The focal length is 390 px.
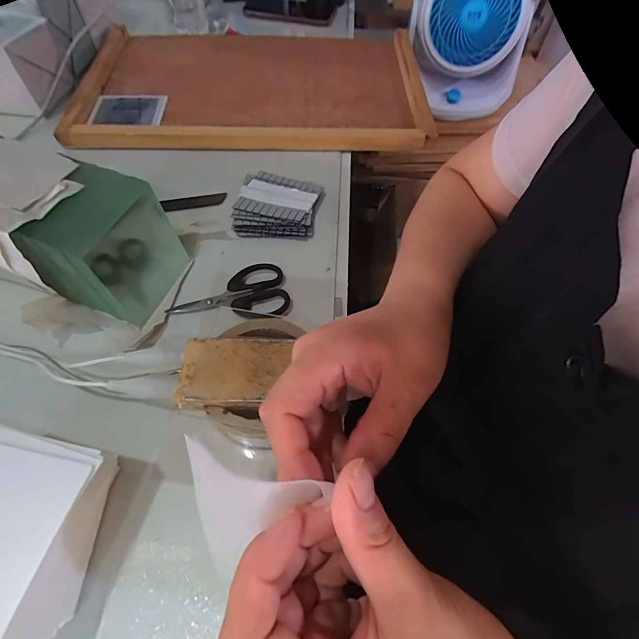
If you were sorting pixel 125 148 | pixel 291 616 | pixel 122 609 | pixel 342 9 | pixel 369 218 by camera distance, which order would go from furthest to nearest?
pixel 369 218 > pixel 342 9 > pixel 125 148 > pixel 122 609 > pixel 291 616

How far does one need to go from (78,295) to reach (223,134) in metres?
0.269

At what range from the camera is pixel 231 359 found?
0.284 m

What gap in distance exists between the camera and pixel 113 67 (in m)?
0.545

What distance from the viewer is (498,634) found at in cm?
14.3

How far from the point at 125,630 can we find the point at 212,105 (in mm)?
543

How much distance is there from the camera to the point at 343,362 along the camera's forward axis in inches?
7.06

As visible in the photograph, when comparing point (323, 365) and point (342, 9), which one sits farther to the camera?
point (342, 9)

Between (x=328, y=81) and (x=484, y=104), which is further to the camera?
(x=484, y=104)

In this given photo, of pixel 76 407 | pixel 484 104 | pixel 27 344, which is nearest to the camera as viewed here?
pixel 76 407

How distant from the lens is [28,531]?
202mm

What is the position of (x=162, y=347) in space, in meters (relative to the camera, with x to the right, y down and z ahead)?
(-0.141, 0.025, 0.345)

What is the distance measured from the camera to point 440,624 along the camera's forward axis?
0.445 feet

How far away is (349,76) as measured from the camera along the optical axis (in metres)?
0.604

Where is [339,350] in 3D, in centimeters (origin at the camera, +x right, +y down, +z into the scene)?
(0.9, 1.4, 18.1)

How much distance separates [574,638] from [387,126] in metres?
0.517

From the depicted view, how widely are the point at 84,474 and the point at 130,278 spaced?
0.225 m

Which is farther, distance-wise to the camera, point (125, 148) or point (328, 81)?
point (328, 81)

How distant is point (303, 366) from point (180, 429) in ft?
0.535

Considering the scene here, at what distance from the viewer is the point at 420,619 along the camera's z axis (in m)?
0.134

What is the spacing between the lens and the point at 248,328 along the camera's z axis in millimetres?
308

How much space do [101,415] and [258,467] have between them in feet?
0.408

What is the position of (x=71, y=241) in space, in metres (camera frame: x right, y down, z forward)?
(-0.188, -0.059, 0.293)
